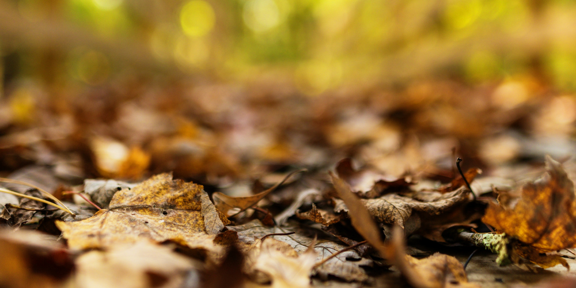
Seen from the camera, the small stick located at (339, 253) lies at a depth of 0.191 m.
